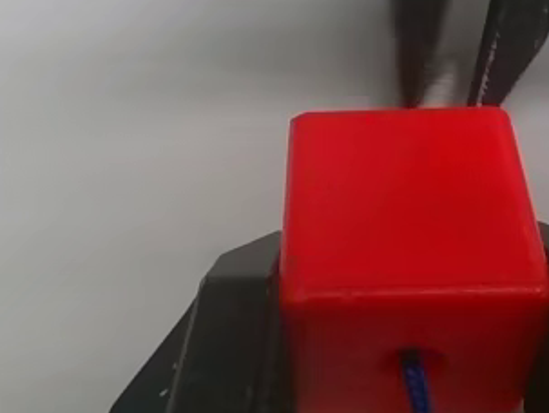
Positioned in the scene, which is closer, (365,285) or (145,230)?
(365,285)

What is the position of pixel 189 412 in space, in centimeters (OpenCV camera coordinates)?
(-0.7, 1.7, 6.3)

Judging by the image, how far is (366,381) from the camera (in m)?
0.083

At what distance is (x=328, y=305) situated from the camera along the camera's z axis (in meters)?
0.074

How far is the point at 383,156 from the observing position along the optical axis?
8.6 cm

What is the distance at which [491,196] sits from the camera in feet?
0.264

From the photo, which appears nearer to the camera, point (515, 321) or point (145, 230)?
point (515, 321)

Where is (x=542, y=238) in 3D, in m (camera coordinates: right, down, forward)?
(0.032, 0.004, 0.083)

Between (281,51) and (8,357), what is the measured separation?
0.245 feet

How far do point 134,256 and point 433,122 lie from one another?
0.171ft

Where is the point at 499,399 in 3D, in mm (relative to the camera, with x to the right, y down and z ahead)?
(27, 23, 86)

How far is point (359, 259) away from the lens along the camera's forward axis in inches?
3.00

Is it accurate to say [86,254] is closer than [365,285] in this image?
No

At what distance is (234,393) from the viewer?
6.4 cm

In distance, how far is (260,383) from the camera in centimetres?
6.5

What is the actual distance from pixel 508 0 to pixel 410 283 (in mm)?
64

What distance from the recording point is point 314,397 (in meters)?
0.087

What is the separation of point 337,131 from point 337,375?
0.097ft

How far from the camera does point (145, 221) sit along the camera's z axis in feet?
0.389

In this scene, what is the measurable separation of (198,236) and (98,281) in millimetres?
16
